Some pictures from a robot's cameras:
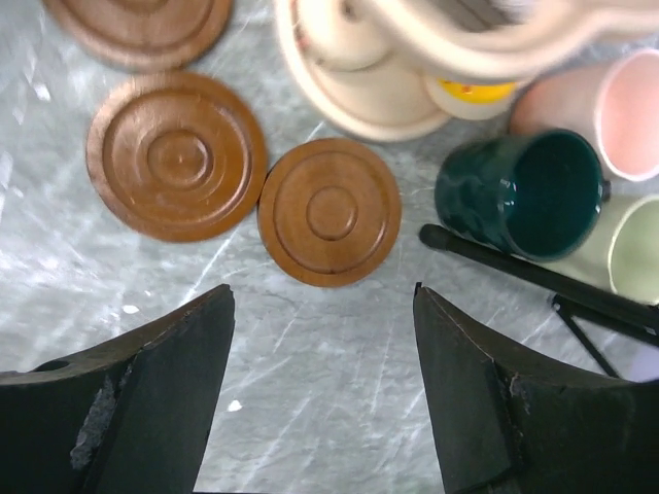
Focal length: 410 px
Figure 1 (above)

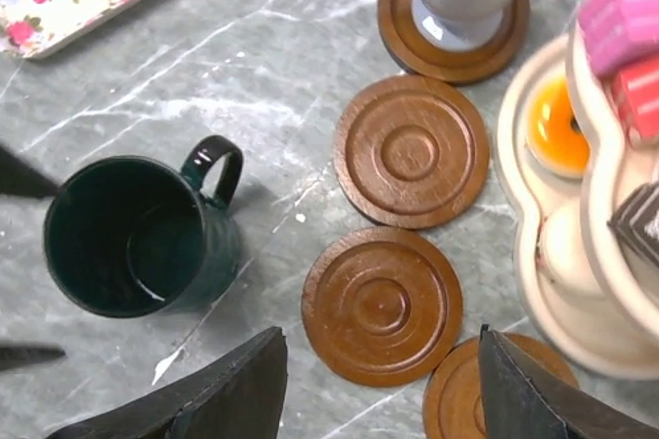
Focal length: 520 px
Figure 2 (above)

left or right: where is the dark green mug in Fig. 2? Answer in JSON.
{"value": "left"}
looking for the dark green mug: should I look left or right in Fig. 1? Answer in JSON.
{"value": "right"}
